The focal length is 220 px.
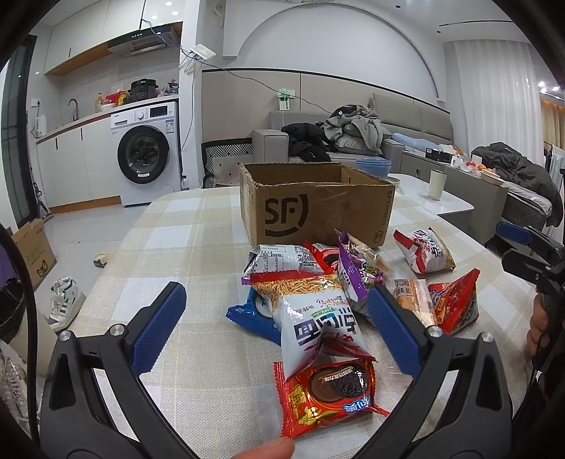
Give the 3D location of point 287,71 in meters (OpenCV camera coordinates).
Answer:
(0.165, -2.045, 2.447)

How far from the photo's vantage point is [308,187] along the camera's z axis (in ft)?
0.99

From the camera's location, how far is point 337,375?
0.504 ft

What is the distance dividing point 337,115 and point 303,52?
1.09 m

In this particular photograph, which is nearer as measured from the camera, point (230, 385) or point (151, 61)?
point (230, 385)

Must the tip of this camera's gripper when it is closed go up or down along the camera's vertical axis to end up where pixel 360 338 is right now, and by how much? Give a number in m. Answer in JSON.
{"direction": "down", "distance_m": 0.070}

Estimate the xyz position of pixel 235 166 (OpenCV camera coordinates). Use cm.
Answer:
(-52.5, -73.3, 279.3)

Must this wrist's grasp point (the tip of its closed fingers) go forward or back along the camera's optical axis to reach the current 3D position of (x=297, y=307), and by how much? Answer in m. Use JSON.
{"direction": "forward", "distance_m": 0.051}

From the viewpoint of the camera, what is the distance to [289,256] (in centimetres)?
26.3

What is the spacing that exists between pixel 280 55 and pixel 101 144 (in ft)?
8.36

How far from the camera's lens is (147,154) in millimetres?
1881

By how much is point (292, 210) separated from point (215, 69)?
2901mm

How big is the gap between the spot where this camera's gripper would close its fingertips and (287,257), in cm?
13.3

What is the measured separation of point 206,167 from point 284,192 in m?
2.65

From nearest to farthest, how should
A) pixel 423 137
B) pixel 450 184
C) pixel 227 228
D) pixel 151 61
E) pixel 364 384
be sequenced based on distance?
1. pixel 364 384
2. pixel 227 228
3. pixel 450 184
4. pixel 151 61
5. pixel 423 137

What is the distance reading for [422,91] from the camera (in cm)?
273.6

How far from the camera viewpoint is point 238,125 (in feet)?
8.67

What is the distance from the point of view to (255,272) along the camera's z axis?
250 mm

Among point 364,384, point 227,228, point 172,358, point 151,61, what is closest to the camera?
point 364,384

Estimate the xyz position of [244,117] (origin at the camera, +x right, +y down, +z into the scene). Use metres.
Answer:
(-0.405, -1.370, 2.613)

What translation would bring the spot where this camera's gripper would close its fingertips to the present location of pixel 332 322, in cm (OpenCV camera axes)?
(4.8, 4.9, 3.5)

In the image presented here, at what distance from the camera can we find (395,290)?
241 mm

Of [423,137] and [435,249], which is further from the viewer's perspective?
[423,137]

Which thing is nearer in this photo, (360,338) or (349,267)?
(360,338)

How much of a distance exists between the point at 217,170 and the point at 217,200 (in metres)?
2.31

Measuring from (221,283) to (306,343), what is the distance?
184mm

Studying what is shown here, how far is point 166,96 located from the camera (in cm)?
166.2
